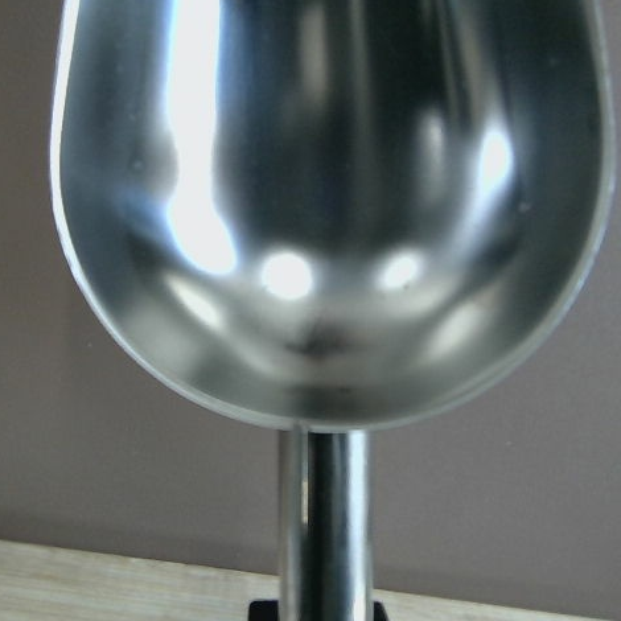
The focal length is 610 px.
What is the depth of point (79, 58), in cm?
12.4
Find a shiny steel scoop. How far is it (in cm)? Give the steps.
Pixel: (330, 197)
Opposite edges: (54, 210), (607, 210)
Span in the image = 607 - 54 = 553 px
Real span: about 12.3 cm
Distance = focal length * real span / span in the image = 610 * 12.3 / 553 = 13.6 cm
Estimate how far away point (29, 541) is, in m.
0.221
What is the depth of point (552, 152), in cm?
13.2
